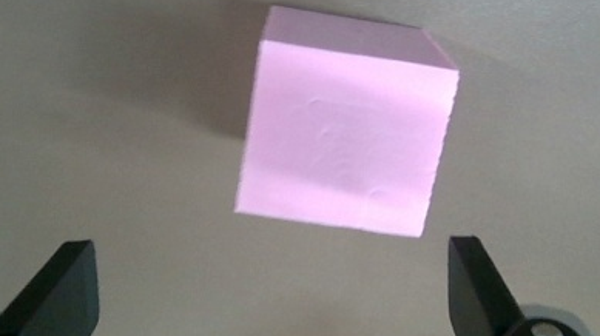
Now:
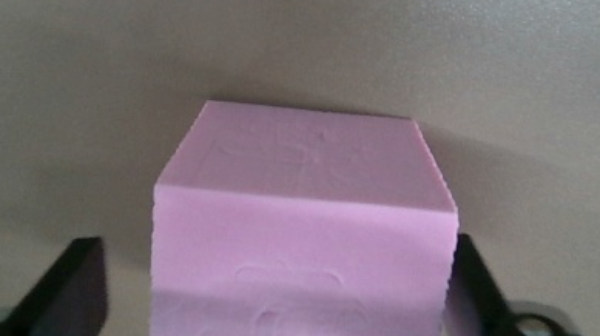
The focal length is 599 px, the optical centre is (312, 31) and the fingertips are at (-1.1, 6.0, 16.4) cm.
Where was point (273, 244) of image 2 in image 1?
[335, 85]
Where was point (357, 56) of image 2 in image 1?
out of view
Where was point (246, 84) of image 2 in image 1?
out of view
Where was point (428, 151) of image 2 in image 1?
[435, 44]
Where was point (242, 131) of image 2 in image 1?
[304, 23]
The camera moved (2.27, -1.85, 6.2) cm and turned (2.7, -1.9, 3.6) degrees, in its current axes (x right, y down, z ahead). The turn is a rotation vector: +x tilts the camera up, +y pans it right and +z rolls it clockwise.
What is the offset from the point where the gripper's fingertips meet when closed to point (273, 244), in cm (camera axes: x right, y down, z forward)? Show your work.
Match in image 1: (335, 85)
Lens distortion: small
Without the rotation = (335, 85) rotated by (-2.7, 1.9, -3.6) degrees = (359, 112)
Disparity in y = 112 − 244 = -132 px
Pixels from centre = 112 − 31 = 81 px
Depth = (focal length × move down − pixels from centre × move ahead) ÷ disparity = (599 × (-1.85) − 81 × 6.2) ÷ (-132) = (-1108.15 − 502.2) ÷ (-132) = -1610.35 ÷ (-132) = 12.2 cm
Right of the camera = (x − centre x) × depth ÷ focal length = (273 − 312) × 12.2 ÷ 599 = -0.8 cm
Down from the camera = (y − centre y) × depth ÷ focal length = (244 − 31) × 12.2 ÷ 599 = 4.3 cm
Offset = (right, down, depth) − fingertips = (-0.8, 4.3, 12.2) − (-1.1, 6.0, 16.4) = (0.3, -1.7, -4.2) cm
Between the fingers? no
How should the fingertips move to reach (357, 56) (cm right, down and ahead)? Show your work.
Match in image 1: out of view, so can't triangulate
Depth by eye ≈ 17.1 cm
Right of the camera = (x − centre x) × depth ÷ focal length = (357 − 312) × 17.1 ÷ 599 = 1.3 cm
Down from the camera = (y − centre y) × depth ÷ focal length = (56 − 31) × 17.1 ÷ 599 = 0.7 cm
Offset = (right, down, depth) − fingertips = (1.3, 0.7, 17.1) − (-1.1, 6.0, 16.4) = (2.4, -5.3, 0.7) cm
Between the fingers? no
